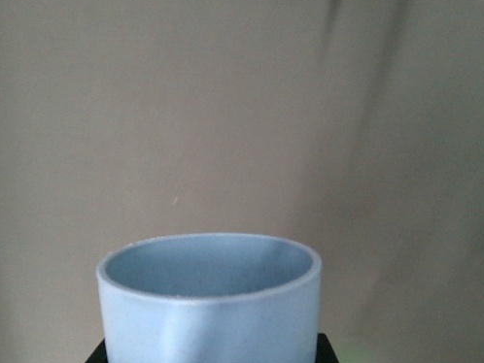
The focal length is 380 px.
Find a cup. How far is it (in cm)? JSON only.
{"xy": [210, 314], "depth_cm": 9.6}
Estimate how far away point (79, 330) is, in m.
0.748
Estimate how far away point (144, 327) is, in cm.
10.1
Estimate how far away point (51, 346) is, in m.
0.782
